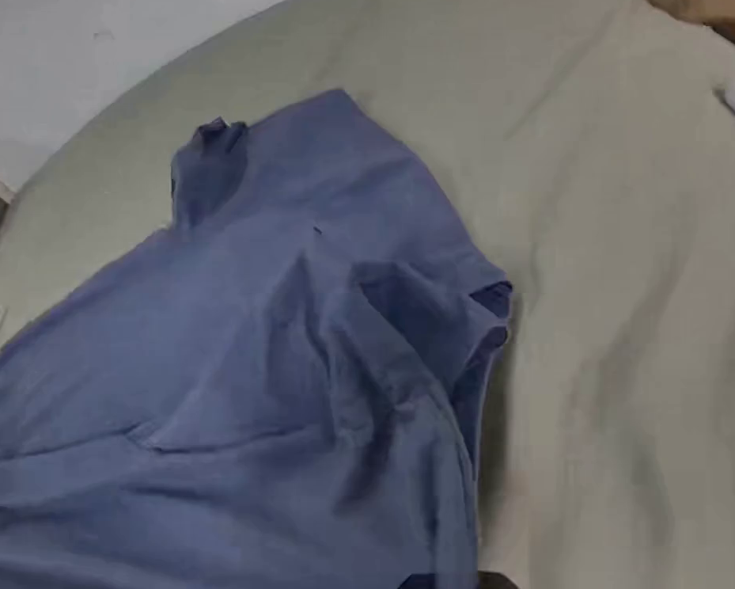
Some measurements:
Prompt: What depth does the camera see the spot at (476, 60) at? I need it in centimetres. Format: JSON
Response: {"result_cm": 37.1}

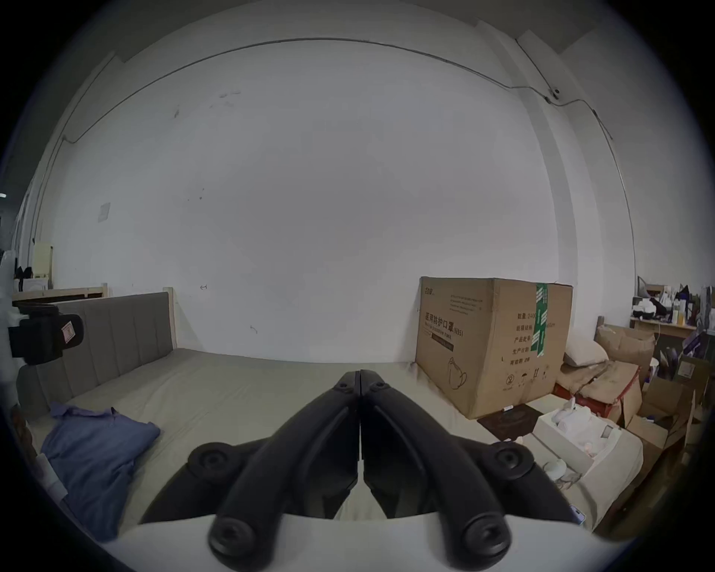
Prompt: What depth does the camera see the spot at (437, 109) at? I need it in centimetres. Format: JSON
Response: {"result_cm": 107.8}

